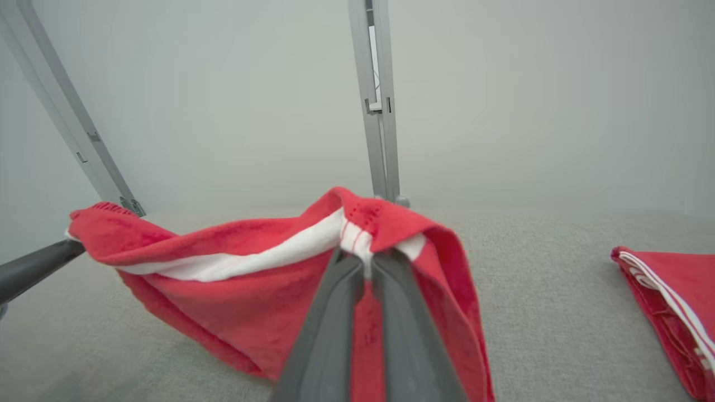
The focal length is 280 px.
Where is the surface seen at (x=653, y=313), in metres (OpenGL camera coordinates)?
(0.259, -0.099, -0.228)

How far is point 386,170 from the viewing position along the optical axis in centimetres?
74.0

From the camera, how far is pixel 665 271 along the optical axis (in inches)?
9.39

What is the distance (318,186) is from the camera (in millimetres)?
818

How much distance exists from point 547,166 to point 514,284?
1.528 feet

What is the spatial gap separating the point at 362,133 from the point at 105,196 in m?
0.96

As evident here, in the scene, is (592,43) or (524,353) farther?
(592,43)

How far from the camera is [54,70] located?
0.81 metres

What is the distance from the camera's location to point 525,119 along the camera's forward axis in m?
0.59

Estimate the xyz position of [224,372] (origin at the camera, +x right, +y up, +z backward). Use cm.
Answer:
(-11.7, -15.3, -24.1)

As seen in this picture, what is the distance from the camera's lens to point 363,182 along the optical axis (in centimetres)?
77.3

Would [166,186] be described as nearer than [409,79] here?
No

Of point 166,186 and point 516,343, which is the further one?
point 166,186

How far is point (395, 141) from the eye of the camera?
0.69m

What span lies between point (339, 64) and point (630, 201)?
734mm

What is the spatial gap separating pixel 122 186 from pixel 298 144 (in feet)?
2.62

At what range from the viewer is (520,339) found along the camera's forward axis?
232 millimetres

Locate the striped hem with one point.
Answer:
(357,239)
